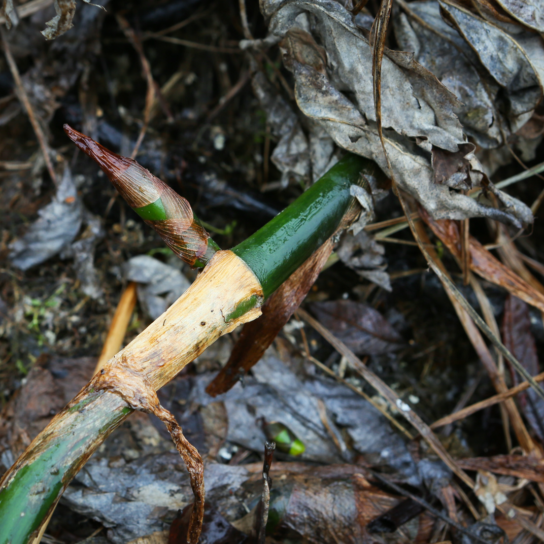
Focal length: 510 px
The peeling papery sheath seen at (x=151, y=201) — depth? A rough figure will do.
15 cm
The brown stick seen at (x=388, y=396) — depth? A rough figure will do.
21 cm
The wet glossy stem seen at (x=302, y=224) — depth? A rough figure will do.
17 cm
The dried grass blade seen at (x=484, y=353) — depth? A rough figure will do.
22 cm
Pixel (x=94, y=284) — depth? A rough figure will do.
23 cm
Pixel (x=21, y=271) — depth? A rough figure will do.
24 cm
